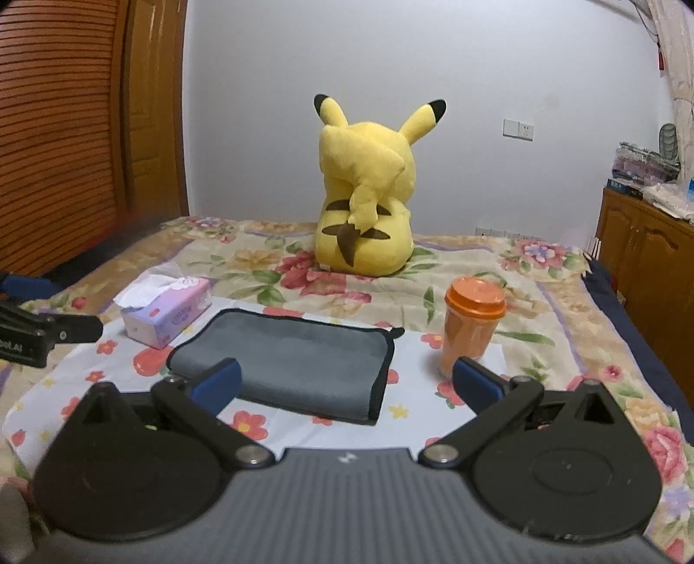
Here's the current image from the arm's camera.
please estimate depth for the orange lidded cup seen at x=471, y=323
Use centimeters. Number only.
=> 37.0
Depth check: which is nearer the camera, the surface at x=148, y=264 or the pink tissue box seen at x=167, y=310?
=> pink tissue box seen at x=167, y=310
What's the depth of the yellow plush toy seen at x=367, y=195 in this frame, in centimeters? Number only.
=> 65.7
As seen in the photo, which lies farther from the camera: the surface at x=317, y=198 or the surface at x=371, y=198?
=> surface at x=317, y=198
